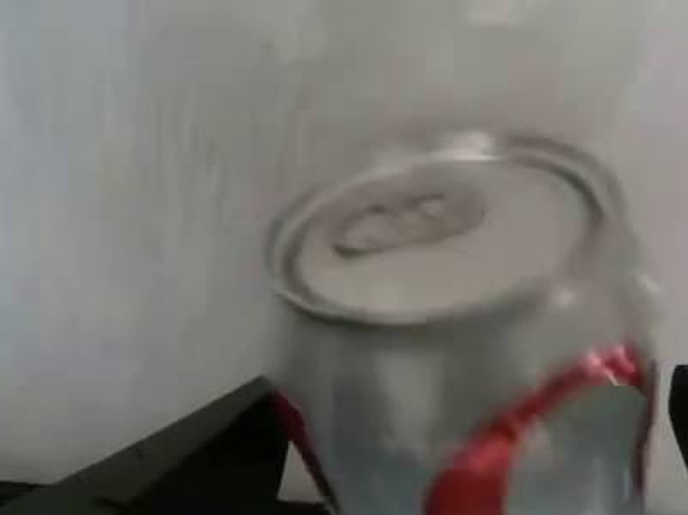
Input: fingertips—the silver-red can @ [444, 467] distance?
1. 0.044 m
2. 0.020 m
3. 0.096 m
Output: 2
